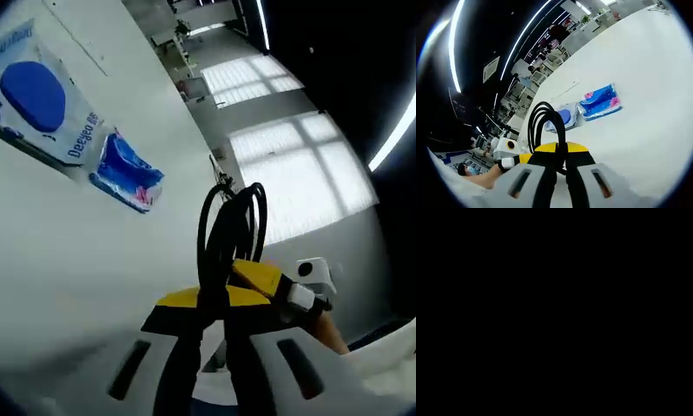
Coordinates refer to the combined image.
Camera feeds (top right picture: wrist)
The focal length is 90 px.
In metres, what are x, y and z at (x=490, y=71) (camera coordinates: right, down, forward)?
(-2.713, -1.168, 2.704)

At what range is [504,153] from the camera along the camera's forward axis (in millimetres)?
170

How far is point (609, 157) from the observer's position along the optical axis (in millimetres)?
154

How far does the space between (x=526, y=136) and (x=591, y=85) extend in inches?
22.13

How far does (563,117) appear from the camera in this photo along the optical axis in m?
0.379

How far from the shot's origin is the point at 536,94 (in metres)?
1.166

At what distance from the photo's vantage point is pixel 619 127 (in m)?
0.180

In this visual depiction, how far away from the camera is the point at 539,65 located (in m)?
3.585

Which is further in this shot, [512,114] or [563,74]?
[512,114]

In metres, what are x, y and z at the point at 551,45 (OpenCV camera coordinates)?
(-0.250, -1.842, 2.588)

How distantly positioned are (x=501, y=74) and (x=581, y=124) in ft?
17.711

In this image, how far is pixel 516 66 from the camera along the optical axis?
195.99 inches

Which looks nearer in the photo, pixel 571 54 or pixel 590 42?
pixel 590 42

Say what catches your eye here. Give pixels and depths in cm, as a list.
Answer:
- blue oval lid (565, 115): 36.9 cm
- blue tissue packet (600, 102): 26.2 cm

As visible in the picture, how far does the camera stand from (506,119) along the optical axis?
15.822ft

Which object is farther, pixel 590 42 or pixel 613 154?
pixel 590 42

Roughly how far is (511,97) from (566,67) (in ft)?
16.828

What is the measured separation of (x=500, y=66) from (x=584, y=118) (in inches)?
186.48
